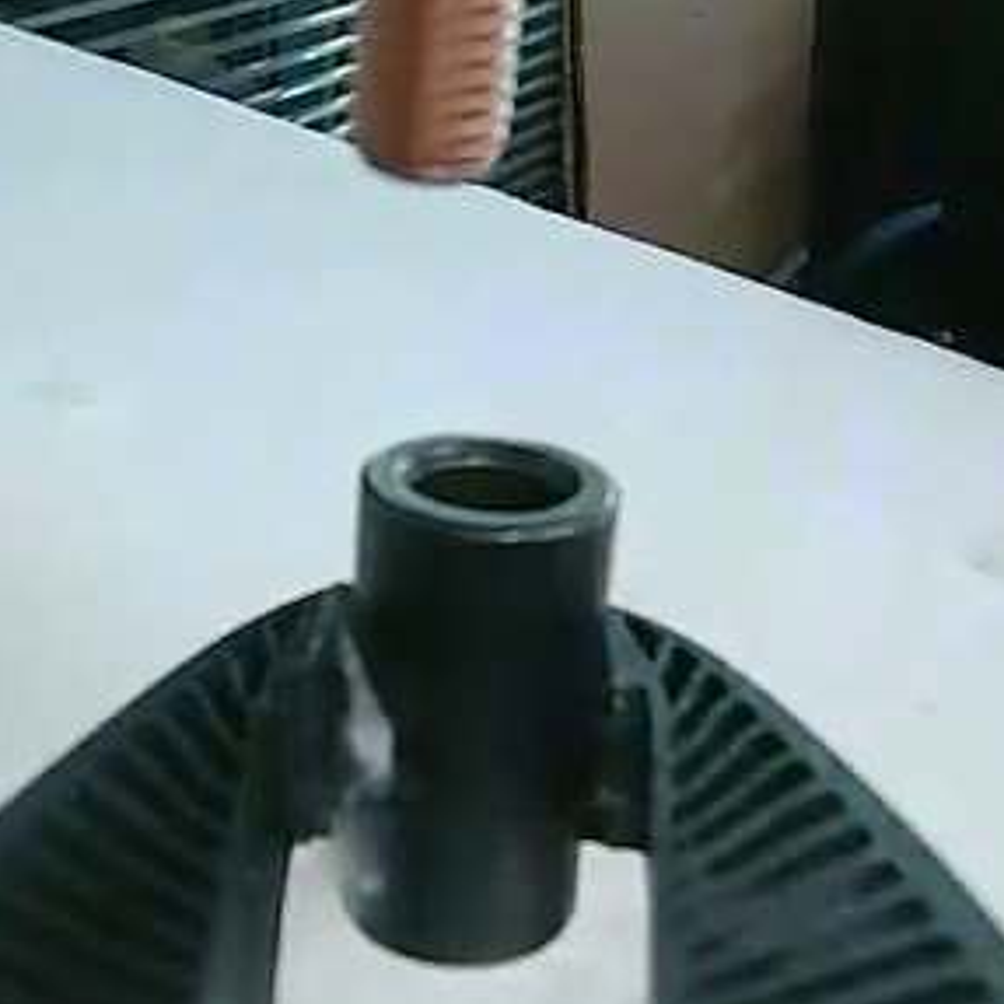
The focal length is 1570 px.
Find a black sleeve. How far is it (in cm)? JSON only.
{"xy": [484, 557], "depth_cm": 11.3}
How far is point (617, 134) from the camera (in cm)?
118.0
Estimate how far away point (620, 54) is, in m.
1.16
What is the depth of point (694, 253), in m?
1.34
